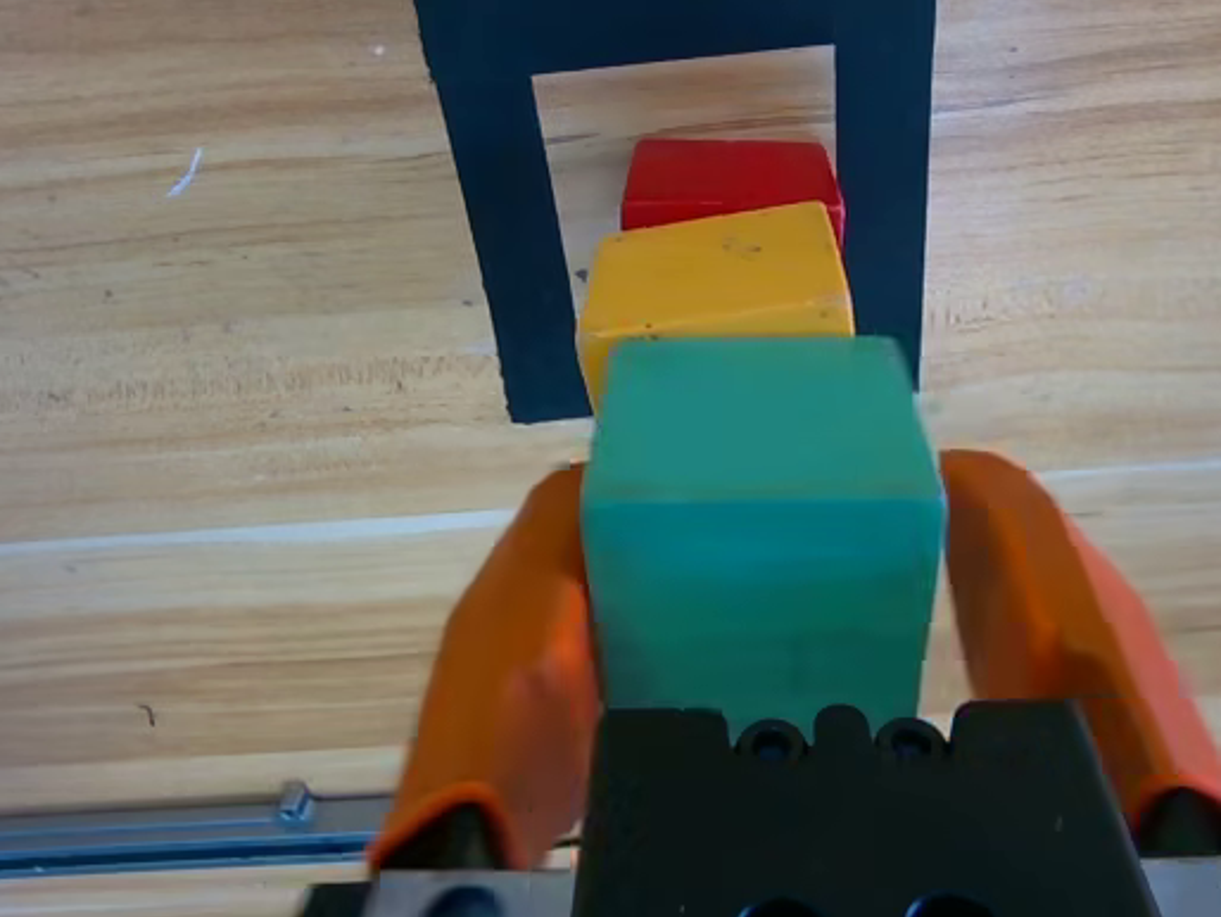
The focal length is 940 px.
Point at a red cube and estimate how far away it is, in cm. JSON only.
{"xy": [732, 174], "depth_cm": 18.0}
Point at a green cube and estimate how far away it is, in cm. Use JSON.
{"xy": [761, 530], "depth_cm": 10.5}
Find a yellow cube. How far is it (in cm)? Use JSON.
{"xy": [716, 288], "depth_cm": 14.0}
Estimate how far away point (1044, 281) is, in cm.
21.7
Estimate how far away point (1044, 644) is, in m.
0.099
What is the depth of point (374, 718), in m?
0.296
